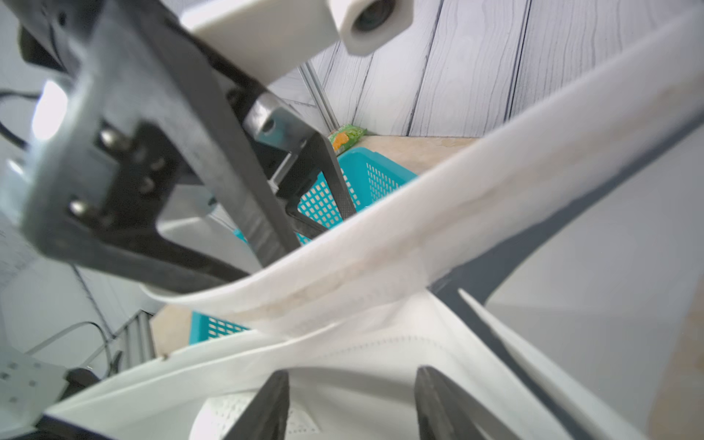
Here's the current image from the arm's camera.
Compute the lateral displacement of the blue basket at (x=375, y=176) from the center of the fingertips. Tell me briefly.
3.6 centimeters right.

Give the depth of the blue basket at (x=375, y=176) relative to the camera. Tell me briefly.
Looks like 35.9 centimeters.

